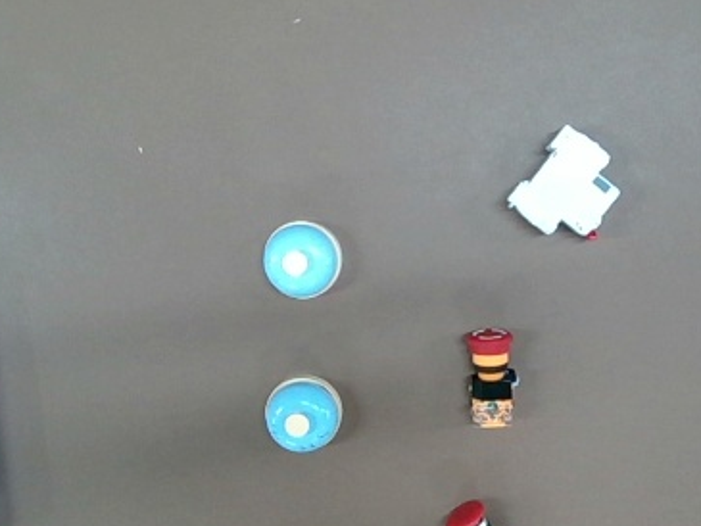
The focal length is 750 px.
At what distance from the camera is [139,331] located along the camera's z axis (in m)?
0.658

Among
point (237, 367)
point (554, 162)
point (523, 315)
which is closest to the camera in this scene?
point (554, 162)

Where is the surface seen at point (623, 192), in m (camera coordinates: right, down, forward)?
(0.222, -0.057, 0.589)

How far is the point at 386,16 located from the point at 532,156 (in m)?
0.162

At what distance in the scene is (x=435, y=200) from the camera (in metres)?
0.611

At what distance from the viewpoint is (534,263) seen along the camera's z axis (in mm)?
604

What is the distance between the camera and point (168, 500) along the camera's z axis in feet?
2.193

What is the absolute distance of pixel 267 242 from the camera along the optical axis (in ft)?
1.962

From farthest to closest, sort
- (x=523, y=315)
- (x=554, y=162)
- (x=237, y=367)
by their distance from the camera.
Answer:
(x=237, y=367)
(x=523, y=315)
(x=554, y=162)

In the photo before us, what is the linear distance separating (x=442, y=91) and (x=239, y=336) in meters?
0.266

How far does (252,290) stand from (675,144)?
36.8cm

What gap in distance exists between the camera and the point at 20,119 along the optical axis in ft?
2.150

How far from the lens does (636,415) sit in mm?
602

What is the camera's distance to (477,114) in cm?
60.1

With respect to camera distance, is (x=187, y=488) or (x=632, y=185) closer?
(x=632, y=185)

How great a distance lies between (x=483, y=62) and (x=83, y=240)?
36.5 cm

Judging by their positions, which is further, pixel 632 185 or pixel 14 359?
pixel 14 359

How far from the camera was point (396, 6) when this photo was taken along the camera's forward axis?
1.978 ft

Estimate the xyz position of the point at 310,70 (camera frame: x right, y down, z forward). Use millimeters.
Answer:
(-31, -155, 617)

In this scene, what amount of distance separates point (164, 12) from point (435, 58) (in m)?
0.222

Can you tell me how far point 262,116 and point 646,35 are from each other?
0.315 meters

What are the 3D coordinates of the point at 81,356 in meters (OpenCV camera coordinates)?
(-0.230, 0.081, 0.667)
